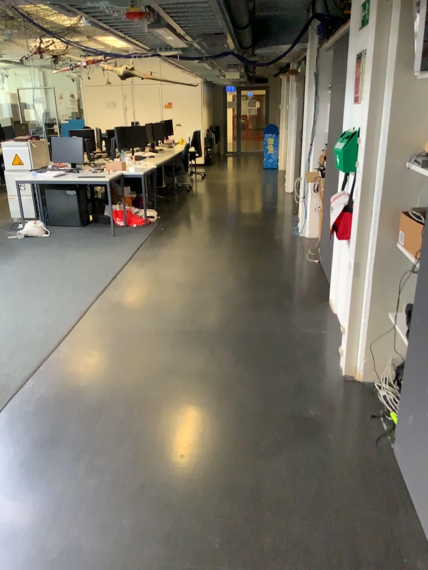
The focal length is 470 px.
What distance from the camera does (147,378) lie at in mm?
2873

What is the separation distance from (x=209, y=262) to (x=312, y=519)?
328 cm

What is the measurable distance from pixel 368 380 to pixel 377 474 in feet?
2.45

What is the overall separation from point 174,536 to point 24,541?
0.56m

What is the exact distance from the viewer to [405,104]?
7.27 ft

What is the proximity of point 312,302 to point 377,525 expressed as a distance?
2223 millimetres

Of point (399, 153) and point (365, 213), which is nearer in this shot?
point (399, 153)

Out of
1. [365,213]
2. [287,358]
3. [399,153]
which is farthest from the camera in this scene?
[287,358]

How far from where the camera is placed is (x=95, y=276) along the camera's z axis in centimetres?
458

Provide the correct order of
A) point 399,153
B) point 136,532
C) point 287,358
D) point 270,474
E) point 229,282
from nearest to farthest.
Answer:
point 136,532
point 270,474
point 399,153
point 287,358
point 229,282

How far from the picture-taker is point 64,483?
2.06 m

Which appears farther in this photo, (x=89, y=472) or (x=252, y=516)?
(x=89, y=472)

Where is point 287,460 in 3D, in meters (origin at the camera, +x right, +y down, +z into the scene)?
(0.34, 0.84, 2.18)

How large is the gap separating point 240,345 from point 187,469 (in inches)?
48.4

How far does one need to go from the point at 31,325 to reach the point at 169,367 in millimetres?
1277

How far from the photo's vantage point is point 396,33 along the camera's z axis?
2137 mm

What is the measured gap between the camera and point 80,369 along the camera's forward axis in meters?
2.98

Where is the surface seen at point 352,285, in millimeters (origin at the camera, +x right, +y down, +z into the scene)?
(769, 35, 2619)

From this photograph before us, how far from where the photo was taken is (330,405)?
2.58 m

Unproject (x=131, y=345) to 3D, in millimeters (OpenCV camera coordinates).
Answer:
(-565, 461, 3283)

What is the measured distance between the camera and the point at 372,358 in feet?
8.97

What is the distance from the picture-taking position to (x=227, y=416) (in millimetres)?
2506
